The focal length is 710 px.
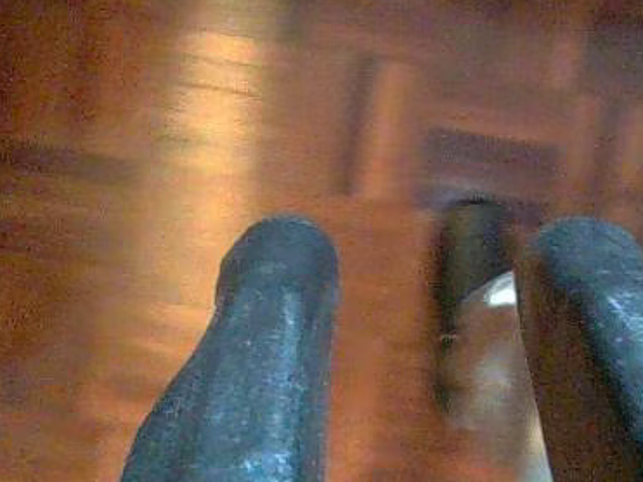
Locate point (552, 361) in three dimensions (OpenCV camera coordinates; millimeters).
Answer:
(29, 15, 86)

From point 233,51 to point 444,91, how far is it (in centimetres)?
19.4

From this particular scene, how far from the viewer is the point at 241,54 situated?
2.067ft

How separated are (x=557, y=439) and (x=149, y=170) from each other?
59.7 cm

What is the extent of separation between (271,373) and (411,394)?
0.596 m

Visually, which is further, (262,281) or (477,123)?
(477,123)

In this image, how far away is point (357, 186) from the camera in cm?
63.0

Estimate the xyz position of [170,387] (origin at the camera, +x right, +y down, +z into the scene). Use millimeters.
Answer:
(-14, 14, 69)

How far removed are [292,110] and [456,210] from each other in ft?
0.571

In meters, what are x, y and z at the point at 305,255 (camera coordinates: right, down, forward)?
(-0.002, 0.002, 0.093)

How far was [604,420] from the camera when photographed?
6.8 centimetres

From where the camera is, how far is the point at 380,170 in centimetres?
62.7

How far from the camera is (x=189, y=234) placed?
0.651 metres

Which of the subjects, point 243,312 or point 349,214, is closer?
point 243,312

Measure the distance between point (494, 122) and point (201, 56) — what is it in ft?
0.892

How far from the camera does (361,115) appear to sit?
0.625 meters

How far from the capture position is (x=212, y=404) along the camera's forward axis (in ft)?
0.206

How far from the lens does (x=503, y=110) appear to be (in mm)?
619

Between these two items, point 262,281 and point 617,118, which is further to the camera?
point 617,118

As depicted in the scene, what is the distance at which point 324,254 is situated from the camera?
9.8cm
